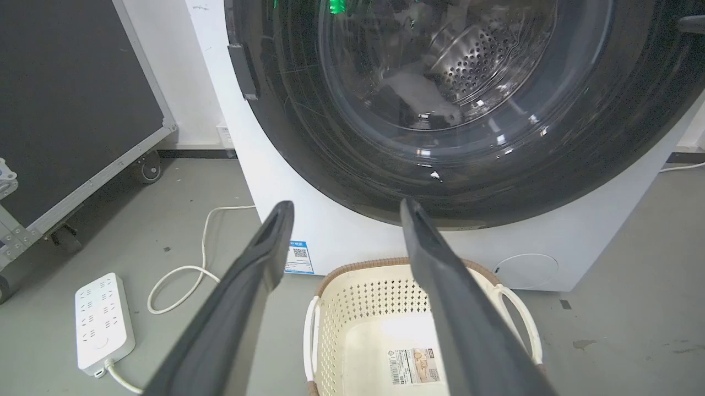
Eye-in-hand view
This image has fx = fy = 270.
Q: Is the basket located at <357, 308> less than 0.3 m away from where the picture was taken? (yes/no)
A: no
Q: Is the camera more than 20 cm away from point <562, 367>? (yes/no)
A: yes
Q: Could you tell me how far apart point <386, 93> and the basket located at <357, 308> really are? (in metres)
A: 0.388 m
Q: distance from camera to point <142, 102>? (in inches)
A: 35.5 in
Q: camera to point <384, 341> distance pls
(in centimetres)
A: 50.0 cm
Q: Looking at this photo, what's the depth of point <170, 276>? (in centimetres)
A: 66.9 cm
